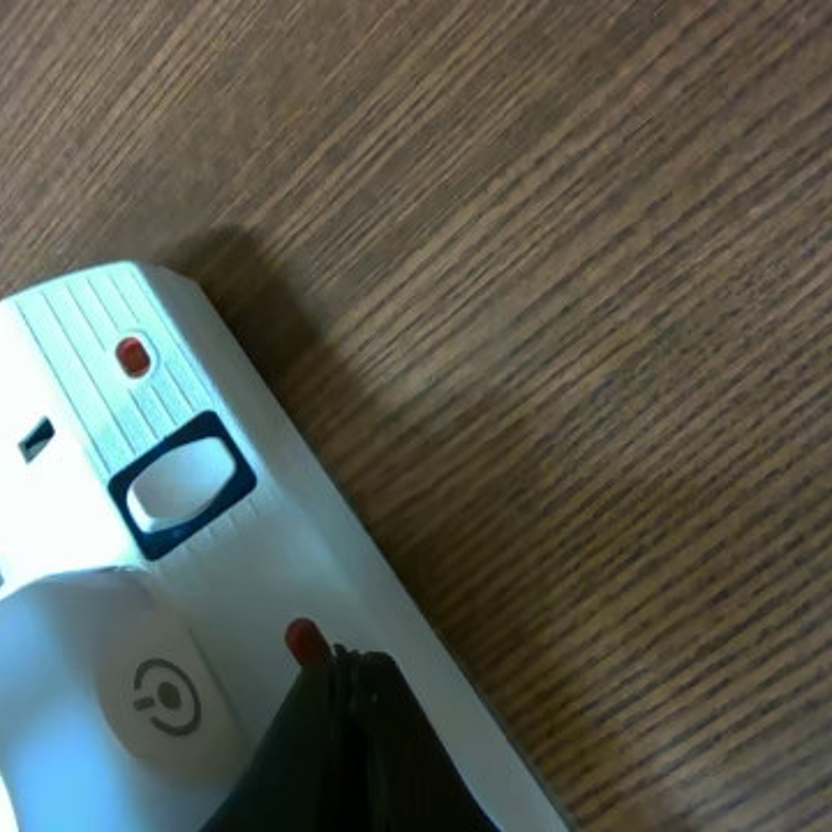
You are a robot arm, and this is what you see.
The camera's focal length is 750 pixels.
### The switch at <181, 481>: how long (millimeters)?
It comes to about 18 millimeters.

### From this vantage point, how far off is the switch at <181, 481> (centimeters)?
Its depth is about 11.4 centimeters.

